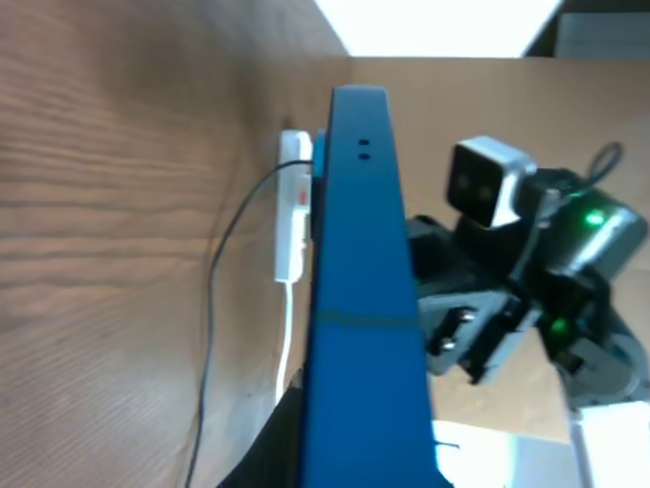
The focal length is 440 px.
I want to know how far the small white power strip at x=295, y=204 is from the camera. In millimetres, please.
573
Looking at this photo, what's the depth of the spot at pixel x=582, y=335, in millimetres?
296
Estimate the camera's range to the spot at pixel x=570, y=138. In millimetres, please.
834
